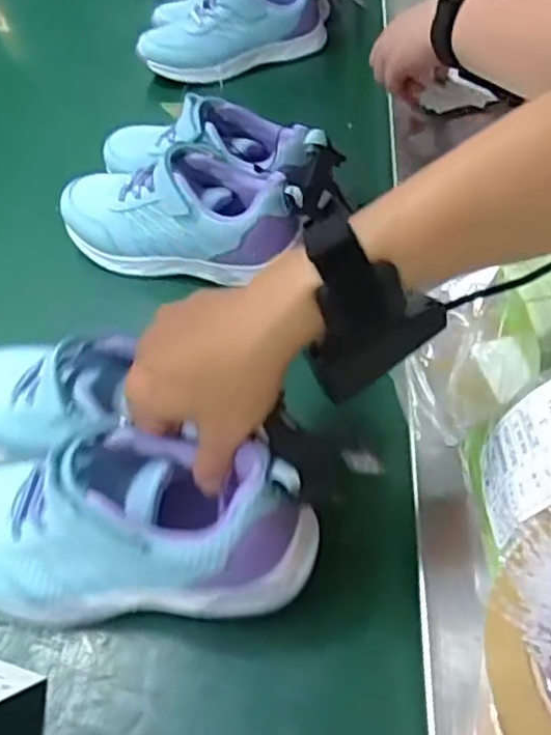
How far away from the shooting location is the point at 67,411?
0.390 metres

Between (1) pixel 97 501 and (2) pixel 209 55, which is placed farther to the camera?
(2) pixel 209 55

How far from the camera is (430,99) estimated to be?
649 millimetres

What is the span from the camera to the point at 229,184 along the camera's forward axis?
0.565 m

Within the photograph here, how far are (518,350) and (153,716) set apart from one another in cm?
29.0

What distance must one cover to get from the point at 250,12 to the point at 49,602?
0.670m

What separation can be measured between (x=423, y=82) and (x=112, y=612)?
529 millimetres

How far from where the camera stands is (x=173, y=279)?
1.889ft

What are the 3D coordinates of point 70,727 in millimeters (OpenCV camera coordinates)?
(-100, 176, 353)

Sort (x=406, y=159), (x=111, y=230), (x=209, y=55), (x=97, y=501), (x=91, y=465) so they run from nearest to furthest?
(x=97, y=501) < (x=91, y=465) < (x=111, y=230) < (x=406, y=159) < (x=209, y=55)

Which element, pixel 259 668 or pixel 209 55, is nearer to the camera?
pixel 259 668

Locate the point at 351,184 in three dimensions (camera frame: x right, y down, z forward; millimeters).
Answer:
(100, -240, 904)

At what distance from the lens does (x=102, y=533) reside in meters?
0.331

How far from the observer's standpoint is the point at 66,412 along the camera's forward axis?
0.390 metres

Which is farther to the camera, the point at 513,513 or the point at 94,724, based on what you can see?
the point at 94,724

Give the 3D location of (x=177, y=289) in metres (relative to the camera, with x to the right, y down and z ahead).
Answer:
(-0.078, -0.064, 0.580)

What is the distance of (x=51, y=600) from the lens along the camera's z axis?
37.5 centimetres

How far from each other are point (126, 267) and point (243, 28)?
0.375 metres

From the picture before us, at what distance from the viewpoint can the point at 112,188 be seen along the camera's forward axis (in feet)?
1.924

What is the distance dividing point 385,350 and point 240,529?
11.1 cm

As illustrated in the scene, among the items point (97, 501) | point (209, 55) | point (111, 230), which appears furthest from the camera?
point (209, 55)

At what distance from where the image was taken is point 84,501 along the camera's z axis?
33.3 centimetres

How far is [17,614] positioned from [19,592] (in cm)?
2.0
